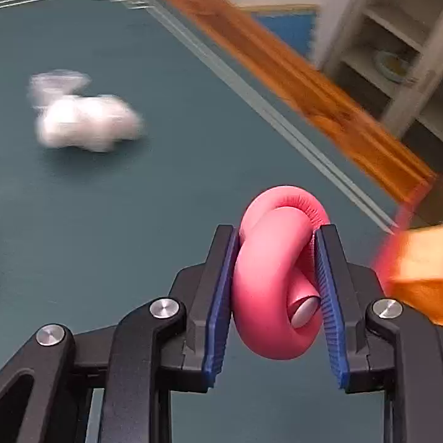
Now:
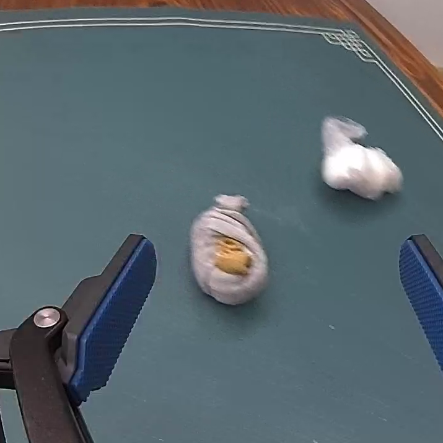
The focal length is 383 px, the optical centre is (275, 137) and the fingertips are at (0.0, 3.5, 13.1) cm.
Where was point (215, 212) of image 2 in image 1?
out of view
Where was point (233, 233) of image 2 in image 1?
out of view
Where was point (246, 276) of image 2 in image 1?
out of view
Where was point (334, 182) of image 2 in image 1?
[50, 141]
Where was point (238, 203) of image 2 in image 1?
out of view
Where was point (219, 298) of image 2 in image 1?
out of view
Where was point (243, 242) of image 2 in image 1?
out of view
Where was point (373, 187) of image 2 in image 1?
[96, 138]
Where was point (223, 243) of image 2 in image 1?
out of view
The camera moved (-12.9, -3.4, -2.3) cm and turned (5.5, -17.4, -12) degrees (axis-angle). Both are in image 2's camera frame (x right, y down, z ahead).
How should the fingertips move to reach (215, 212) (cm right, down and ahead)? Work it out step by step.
Match in image 1: out of view, so can't triangulate
Depth: about 23.8 cm
Right of the camera: about -3.8 cm
Down from the camera: about 4.8 cm
Offset = (right, down, depth) - fingertips = (-3.8, 4.8, 23.8) - (0.0, 3.5, 13.1) = (-3.8, 1.3, 10.7) cm
Between the fingers? no
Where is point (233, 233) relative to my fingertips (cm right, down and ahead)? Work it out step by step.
Match in image 1: out of view, so can't triangulate
Depth: about 22.5 cm
Right of the camera: about -2.5 cm
Down from the camera: about 5.8 cm
Offset = (right, down, depth) - fingertips = (-2.5, 5.8, 22.5) - (0.0, 3.5, 13.1) = (-2.5, 2.3, 9.4) cm
Between the fingers? no
